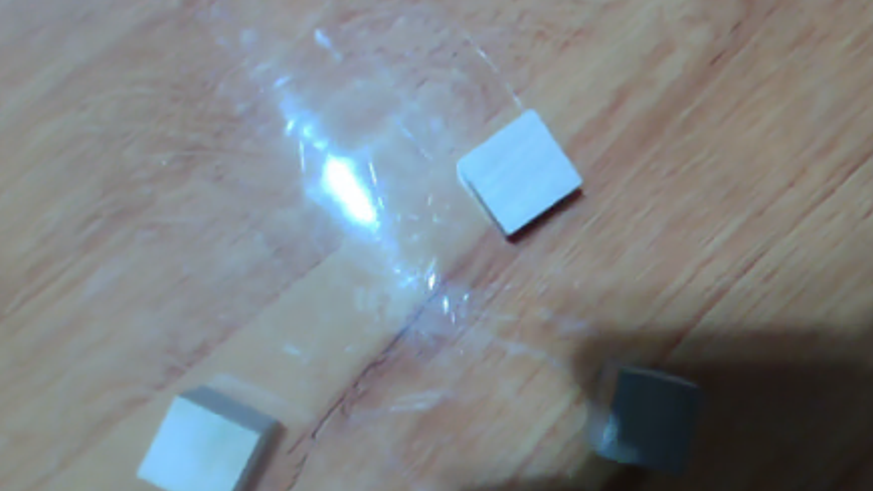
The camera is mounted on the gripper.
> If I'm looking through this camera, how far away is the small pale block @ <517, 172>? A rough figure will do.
29 cm
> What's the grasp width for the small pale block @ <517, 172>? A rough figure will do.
3 cm
